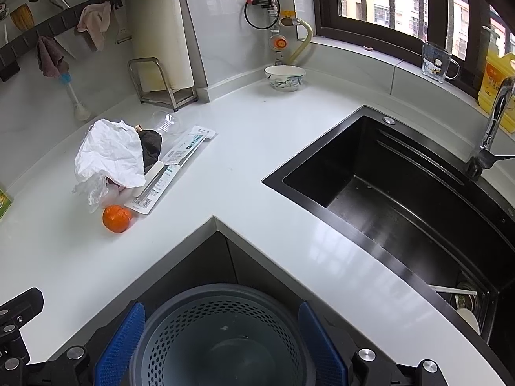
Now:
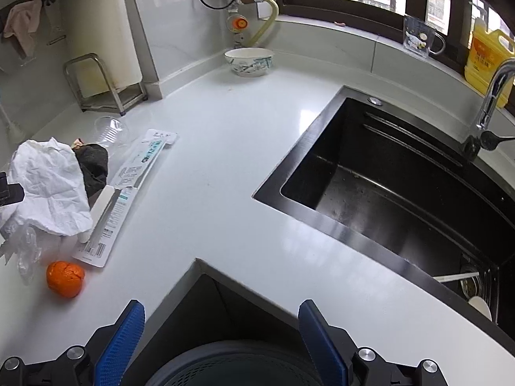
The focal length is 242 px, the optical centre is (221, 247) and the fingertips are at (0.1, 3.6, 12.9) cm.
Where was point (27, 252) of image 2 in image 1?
[97, 191]
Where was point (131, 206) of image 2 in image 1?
[174, 177]
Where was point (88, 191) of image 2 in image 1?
[144, 162]
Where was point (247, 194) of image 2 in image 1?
[258, 179]
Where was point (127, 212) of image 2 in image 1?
[170, 180]
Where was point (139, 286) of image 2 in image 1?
[169, 229]
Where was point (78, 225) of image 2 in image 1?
[135, 182]
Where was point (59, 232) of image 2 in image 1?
[121, 183]
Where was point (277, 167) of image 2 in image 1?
[287, 162]
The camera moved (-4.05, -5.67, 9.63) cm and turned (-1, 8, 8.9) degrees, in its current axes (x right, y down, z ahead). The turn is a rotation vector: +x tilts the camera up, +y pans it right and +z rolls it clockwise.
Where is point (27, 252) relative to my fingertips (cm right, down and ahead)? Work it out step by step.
Match in image 1: (97, 191)
Lens distortion: too large to triangulate
Estimated depth: about 17.0 cm
Right of the camera: about -17.8 cm
Down from the camera: about 0.5 cm
Offset = (right, down, depth) - fingertips = (-17.8, 0.5, 17.0) - (0.1, 3.6, 12.9) = (-17.9, -3.1, 4.1) cm
Is that point where the fingertips would close? no
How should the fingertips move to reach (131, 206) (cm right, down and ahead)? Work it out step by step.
Match in image 1: (174, 177)
Lens distortion: small
With the camera's turn undone = (174, 177) rotated by (1, -8, -8.9) degrees = (126, 181)
Shift in y = 181 - 206 = -25 px
Pixels from centre = 181 - 247 = -66 px
Depth = (focal length * move down - pixels from centre * move ahead) / shift = (242 * (-5.67) - (-66) * 9.63) / (-25) = (-1372.14 - (-635.58)) / (-25) = -736.56 / (-25) = 29.5 cm
Right of the camera: about -11.6 cm
Down from the camera: about -5.2 cm
Offset = (right, down, depth) - fingertips = (-11.6, -5.2, 29.5) - (0.1, 3.6, 12.9) = (-11.7, -8.8, 16.6) cm
Is that point where the fingertips would close? no
